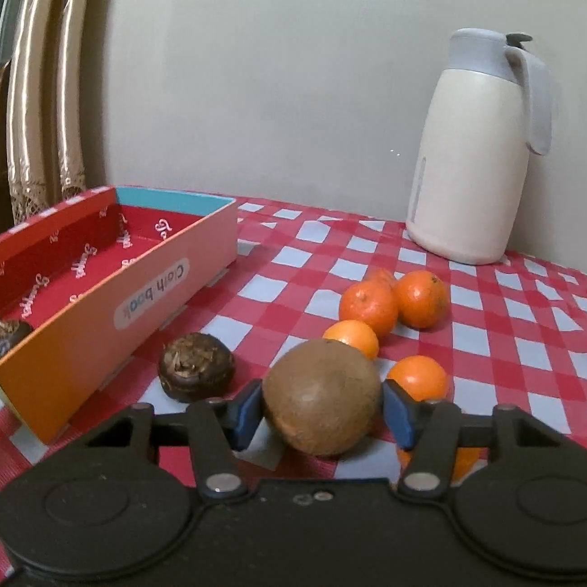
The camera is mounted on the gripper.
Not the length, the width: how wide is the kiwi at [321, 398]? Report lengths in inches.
1.8 in
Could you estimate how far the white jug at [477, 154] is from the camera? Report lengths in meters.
0.282 m
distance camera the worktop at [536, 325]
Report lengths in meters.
0.255 m
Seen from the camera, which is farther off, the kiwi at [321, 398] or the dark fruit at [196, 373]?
The dark fruit
